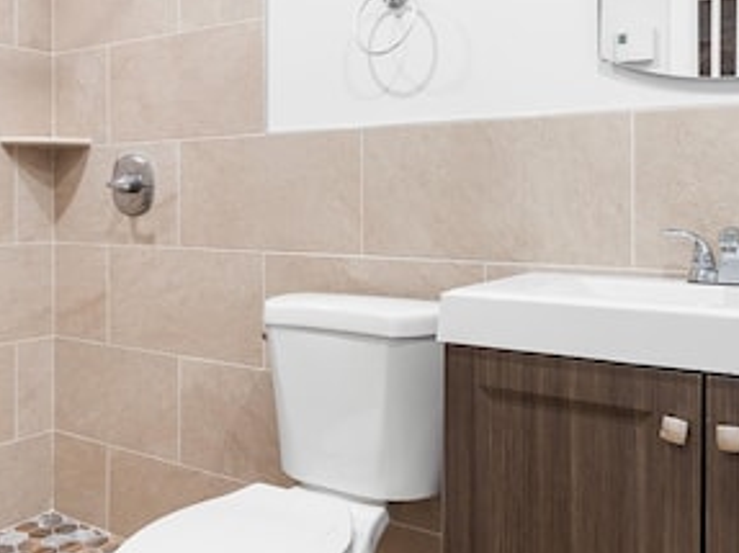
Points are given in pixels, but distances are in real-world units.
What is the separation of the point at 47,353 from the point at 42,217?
44 cm

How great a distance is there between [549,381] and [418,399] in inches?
15.5

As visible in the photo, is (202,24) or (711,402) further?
(202,24)

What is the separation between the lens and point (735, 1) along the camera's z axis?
59.7 inches

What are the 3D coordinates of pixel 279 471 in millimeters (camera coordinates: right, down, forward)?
(-237, 494, 2055)

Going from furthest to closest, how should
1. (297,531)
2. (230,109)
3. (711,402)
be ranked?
(230,109)
(297,531)
(711,402)

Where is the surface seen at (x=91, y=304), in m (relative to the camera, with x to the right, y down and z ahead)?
(-0.86, 0.08, 2.40)

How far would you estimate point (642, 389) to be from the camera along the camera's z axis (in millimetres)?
1209

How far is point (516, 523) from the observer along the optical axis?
4.33ft

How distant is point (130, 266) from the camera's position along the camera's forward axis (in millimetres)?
2301

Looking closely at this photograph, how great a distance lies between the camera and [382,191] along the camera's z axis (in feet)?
6.11

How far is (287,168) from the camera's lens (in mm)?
1988

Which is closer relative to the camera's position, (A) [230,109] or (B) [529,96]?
(B) [529,96]

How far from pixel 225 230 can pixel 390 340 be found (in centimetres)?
71

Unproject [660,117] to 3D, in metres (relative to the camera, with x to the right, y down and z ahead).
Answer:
(0.56, -0.31, 1.57)

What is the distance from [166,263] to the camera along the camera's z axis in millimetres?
2219

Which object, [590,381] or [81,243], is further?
[81,243]

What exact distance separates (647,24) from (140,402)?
65.4 inches

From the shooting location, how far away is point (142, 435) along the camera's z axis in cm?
231

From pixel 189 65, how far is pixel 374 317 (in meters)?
1.00

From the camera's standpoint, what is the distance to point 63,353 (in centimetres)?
248

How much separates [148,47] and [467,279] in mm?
1168

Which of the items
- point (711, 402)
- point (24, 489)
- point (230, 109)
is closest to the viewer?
point (711, 402)
